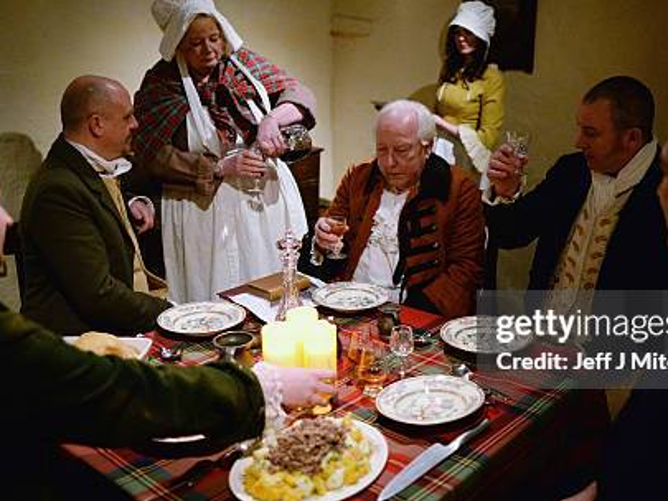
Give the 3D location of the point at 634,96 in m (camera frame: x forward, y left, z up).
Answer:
(2.49, -1.16, 0.60)

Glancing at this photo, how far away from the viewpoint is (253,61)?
371 cm

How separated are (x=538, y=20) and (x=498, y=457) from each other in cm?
401

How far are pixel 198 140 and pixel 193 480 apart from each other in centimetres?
229

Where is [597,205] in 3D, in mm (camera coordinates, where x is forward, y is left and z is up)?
(2765, -1126, 193)

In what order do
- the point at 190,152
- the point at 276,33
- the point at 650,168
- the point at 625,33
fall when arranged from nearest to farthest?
the point at 650,168, the point at 190,152, the point at 625,33, the point at 276,33

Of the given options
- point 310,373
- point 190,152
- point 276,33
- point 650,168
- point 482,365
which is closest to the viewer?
point 310,373

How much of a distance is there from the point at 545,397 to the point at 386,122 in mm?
1487

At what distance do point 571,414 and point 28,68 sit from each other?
385 cm

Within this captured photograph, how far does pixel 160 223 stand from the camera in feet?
13.0

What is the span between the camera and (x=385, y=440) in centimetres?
163

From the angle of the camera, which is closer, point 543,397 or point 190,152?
point 543,397

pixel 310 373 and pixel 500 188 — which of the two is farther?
pixel 500 188

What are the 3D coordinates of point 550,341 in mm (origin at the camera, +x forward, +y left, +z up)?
(2186, -721, -306)

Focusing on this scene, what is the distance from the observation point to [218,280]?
12.1 ft

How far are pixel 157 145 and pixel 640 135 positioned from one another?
2325 millimetres

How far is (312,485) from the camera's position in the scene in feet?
4.76

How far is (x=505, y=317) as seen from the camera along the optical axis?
222 cm

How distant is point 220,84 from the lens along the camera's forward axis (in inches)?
140

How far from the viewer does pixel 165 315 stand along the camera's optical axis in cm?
245

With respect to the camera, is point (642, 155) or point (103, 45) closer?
point (642, 155)

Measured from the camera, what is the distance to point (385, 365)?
2.04m

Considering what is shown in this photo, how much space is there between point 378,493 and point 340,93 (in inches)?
208
